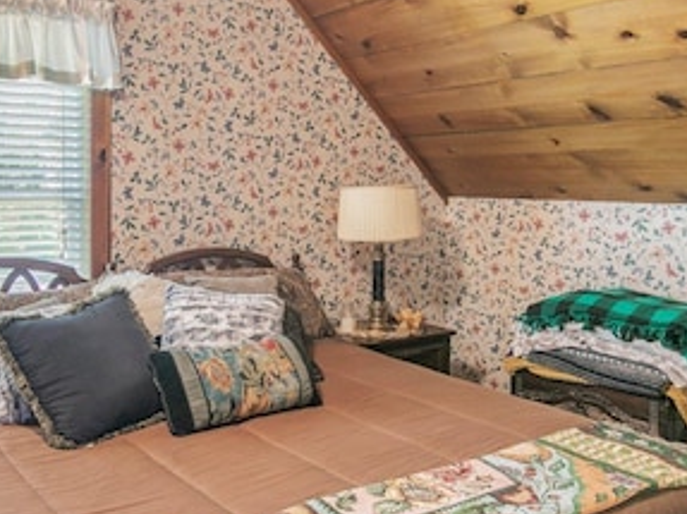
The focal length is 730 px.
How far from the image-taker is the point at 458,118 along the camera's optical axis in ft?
11.4

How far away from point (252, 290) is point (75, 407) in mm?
1055

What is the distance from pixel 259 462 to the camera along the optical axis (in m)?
1.81

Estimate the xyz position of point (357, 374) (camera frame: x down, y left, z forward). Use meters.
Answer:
(0.40, -0.03, 2.64)

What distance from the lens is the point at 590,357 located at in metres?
3.12

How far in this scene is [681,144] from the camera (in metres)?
2.92

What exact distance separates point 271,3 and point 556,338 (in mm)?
1955

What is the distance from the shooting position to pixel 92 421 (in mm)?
1913

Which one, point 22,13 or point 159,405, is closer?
point 159,405

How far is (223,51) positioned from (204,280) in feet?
3.68

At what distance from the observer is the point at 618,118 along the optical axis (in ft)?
9.68

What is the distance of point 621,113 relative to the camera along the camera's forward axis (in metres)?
2.92

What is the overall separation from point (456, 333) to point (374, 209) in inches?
44.0

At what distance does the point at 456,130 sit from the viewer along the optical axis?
3.58 m

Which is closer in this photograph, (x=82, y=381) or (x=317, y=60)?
(x=82, y=381)

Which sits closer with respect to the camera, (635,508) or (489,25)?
(635,508)

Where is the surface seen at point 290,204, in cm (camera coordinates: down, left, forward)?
(-26, 27, 353)

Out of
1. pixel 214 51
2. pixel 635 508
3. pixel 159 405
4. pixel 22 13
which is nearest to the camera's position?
pixel 635 508

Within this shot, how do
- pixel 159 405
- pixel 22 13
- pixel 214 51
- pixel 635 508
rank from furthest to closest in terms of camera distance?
pixel 214 51
pixel 22 13
pixel 159 405
pixel 635 508

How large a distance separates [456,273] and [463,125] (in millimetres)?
924

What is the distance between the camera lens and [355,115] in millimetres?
3723

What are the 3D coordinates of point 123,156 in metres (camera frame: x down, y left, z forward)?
(-0.43, 0.94, 2.96)

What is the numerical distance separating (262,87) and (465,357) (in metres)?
1.84
